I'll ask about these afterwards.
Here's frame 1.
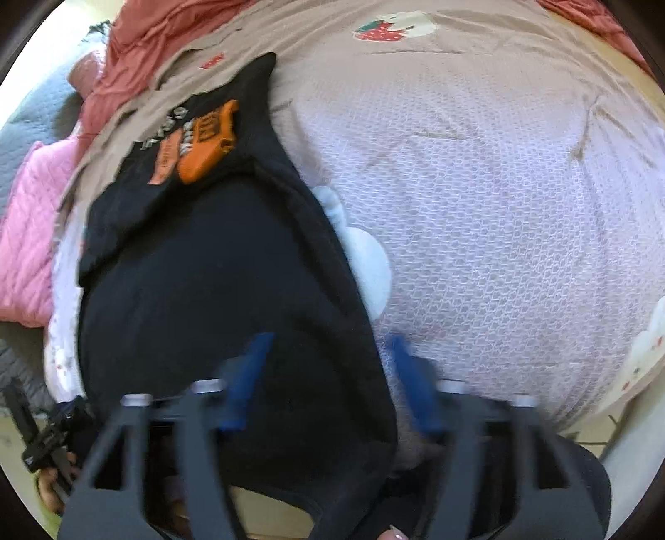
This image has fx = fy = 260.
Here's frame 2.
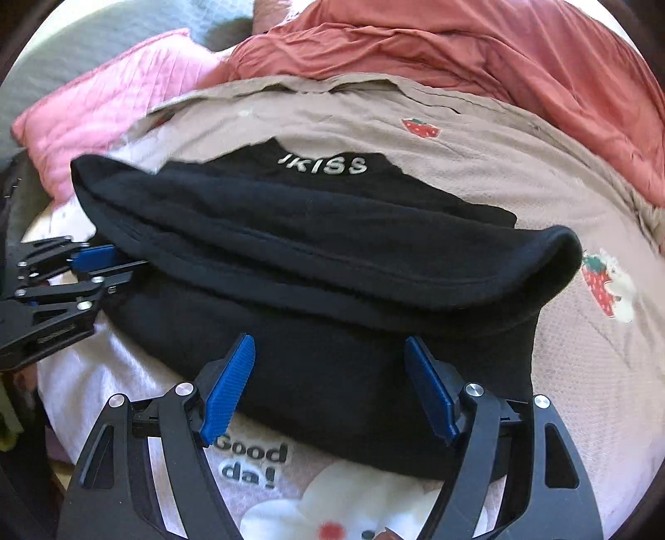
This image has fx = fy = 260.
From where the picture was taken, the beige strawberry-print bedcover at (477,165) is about 24 centimetres away.
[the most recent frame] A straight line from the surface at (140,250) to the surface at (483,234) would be 23 centimetres long.
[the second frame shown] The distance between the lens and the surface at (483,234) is 12 centimetres.
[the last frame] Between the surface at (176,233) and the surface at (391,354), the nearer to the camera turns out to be the surface at (391,354).
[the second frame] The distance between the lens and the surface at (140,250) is 15 centimetres.
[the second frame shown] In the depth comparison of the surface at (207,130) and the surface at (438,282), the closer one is the surface at (438,282).
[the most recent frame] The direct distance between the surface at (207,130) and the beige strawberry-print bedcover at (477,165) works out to 42 centimetres.
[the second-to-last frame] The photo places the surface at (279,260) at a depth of 14 centimetres.
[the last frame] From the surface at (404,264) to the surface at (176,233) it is 15 centimetres.
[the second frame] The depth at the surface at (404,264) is 12 centimetres.
